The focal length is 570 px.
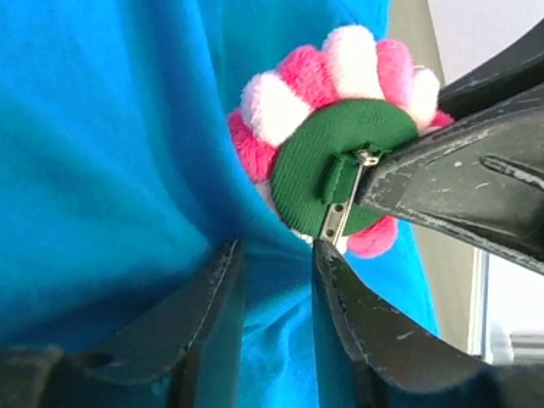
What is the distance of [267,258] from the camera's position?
15.4 centimetres

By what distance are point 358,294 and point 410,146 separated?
0.057m

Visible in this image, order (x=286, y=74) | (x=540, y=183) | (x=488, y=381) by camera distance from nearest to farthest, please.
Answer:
(x=488, y=381) < (x=286, y=74) < (x=540, y=183)

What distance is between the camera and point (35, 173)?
98 millimetres

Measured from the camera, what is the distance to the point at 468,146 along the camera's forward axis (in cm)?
14.8

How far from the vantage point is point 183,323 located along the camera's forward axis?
90mm

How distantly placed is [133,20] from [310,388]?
0.136 meters

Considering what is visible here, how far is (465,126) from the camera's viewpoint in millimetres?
148

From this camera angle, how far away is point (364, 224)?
15.8 centimetres

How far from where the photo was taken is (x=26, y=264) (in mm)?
95

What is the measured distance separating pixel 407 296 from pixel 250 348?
190 mm

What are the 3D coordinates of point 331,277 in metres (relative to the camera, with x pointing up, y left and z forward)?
(-0.015, -0.012, 0.114)

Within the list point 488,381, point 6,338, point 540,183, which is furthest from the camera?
point 540,183

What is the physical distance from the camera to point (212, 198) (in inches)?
5.47

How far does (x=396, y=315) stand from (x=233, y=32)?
0.106m

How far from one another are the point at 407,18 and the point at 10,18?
357mm

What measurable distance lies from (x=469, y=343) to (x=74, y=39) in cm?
52.1

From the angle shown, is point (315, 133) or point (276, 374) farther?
point (276, 374)

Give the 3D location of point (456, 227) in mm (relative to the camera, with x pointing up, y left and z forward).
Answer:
(-6, -52, 159)

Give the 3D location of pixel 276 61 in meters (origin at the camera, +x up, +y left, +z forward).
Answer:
(0.049, -0.002, 0.191)

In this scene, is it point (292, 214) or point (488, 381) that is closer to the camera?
point (488, 381)

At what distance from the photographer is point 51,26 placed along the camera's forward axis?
104 mm

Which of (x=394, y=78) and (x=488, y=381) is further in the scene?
(x=394, y=78)
